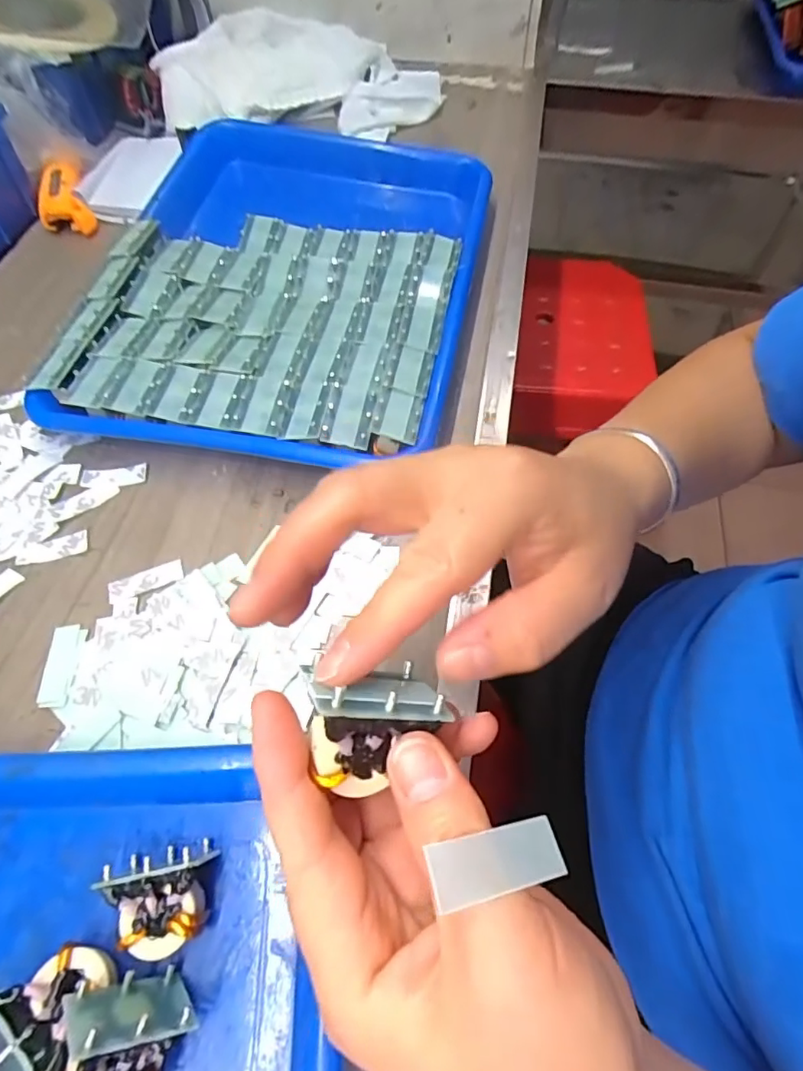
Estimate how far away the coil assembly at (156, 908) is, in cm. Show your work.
Opposite edges: (92, 889), (214, 889)
True span ≈ 4.6 cm
Apparent span = 214 - 92 = 122 px
Focal length ≈ 530 px
Distance from the camera = focal length * true span / apparent span = 530 * 4.6 / 122 = 20.0 cm
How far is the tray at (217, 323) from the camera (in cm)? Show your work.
Opposite edges: (49, 352), (446, 414)
True span ≈ 28.2 cm
Apparent span = sqrt((446 - 49)^2 + (414 - 352)^2) = 402 px
Distance from the camera = focal length * true span / apparent span = 530 * 28.2 / 402 = 37.2 cm
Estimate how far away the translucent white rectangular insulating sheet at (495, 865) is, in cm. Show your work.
Opposite edges: (430, 882), (559, 849)
True span ≈ 3.2 cm
Apparent span = sqrt((559 - 430)^2 + (882 - 849)^2) = 133 px
Distance from the camera = focal length * true span / apparent span = 530 * 3.2 / 133 = 12.8 cm
